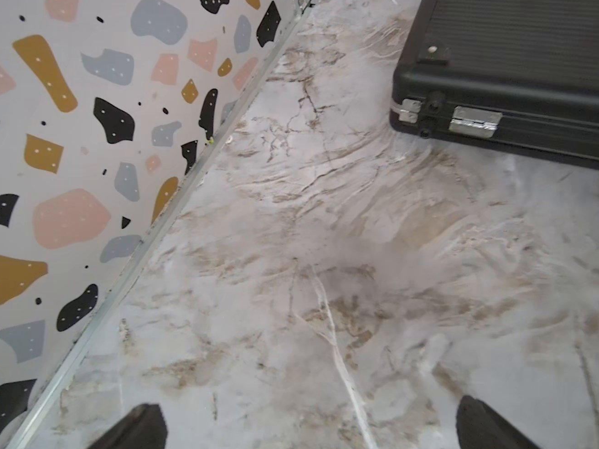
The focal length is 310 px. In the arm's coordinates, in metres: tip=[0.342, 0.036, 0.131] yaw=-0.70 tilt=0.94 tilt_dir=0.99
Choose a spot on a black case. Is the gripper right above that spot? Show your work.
Black case: at (587, 62)
Going straight down, the gripper lands at: (341, 409)
Error right in the image ≈ 0.180 m
Error up in the image ≈ 0.196 m
Image right, in the arm's axes = (cos(yaw), sin(yaw)) = (cos(-0.70), sin(-0.70)) = (0.765, -0.644)
Image up, in the arm's axes = (-sin(yaw), cos(yaw)) = (0.644, 0.765)
Move = error right × image right + error up × image up = 0.180 × (0.765, -0.644) + 0.196 × (0.644, 0.765) = (0.264, 0.034) m
New position = tip + move = (0.342, 0.036) + (0.264, 0.034) = (0.606, 0.070) m
Length of the move = √(0.264² + 0.034²) = 0.266 m
Lined up (within 0.02 m)? 0.266 ≥ 0.02, so no
